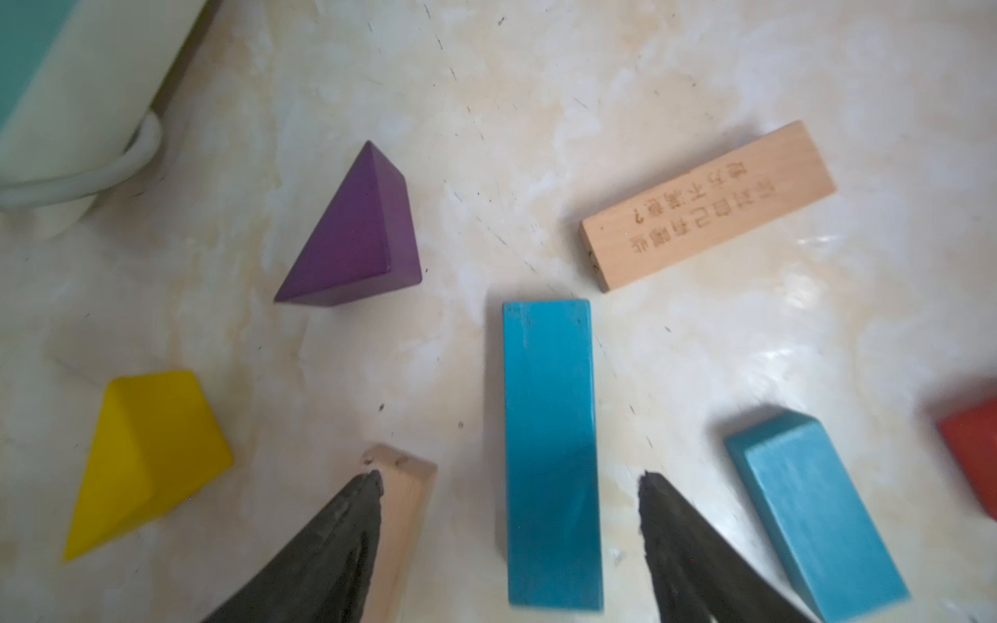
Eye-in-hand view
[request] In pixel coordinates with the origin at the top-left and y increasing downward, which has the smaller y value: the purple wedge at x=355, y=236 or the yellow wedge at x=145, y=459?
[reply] the purple wedge
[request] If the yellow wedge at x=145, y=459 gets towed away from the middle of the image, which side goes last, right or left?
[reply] right
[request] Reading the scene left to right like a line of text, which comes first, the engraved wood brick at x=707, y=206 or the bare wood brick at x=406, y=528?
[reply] the bare wood brick
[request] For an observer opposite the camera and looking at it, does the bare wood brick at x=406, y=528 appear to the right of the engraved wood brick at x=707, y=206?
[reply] yes
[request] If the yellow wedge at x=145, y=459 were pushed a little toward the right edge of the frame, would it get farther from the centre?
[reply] no
